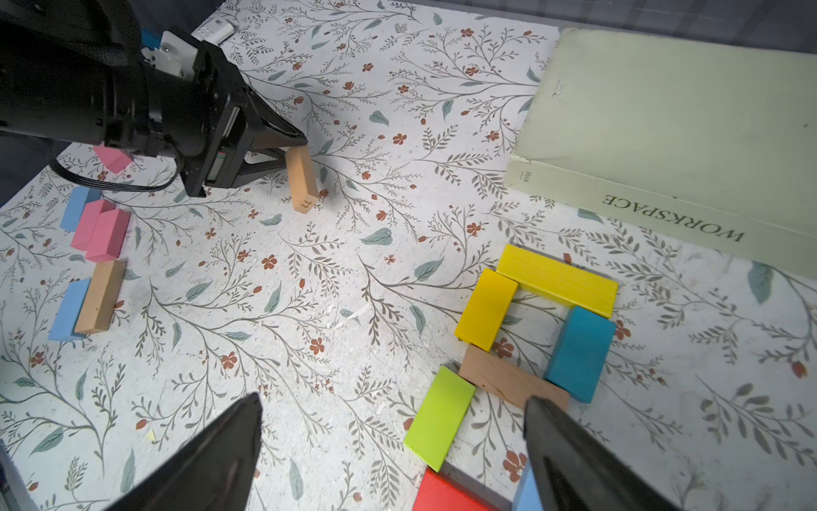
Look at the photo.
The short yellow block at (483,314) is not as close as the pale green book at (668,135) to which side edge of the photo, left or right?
right

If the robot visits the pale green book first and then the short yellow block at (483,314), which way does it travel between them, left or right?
left

